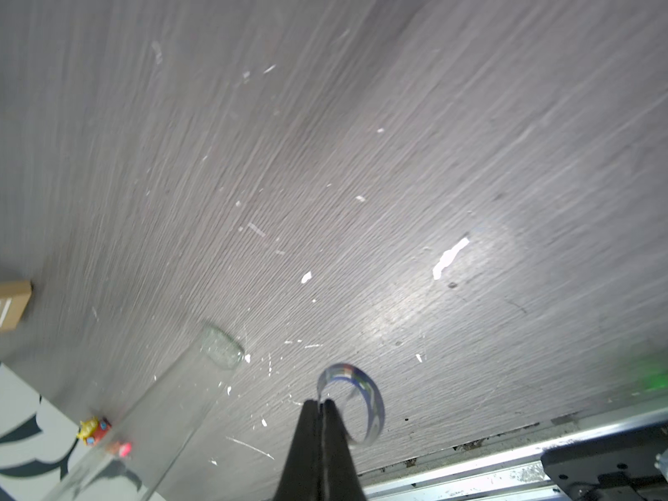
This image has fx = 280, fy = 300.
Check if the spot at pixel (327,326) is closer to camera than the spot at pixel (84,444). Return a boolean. True
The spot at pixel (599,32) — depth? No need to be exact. Roughly 0.13 meters.
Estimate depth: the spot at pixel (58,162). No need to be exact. Roughly 0.28 meters.
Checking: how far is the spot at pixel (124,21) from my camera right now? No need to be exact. Roughly 0.19 meters.
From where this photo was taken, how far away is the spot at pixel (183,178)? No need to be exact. Roughly 0.23 meters.
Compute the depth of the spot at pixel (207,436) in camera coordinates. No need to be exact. Roughly 0.44 meters.
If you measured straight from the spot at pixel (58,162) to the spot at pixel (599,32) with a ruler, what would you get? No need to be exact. Roughly 0.43 meters.
